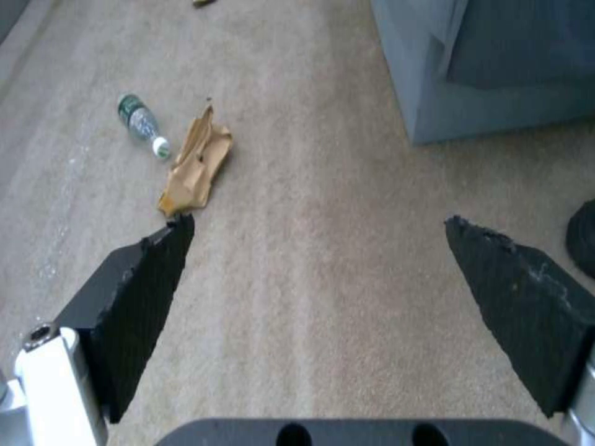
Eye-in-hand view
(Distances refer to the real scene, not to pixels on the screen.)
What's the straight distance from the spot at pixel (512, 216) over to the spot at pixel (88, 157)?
~874 mm

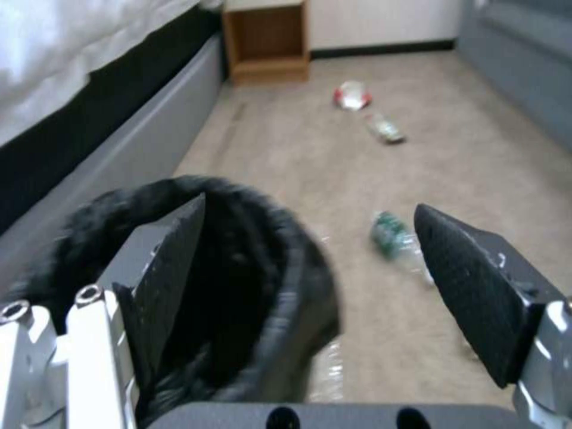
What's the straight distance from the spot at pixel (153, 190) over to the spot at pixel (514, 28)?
~1332 mm

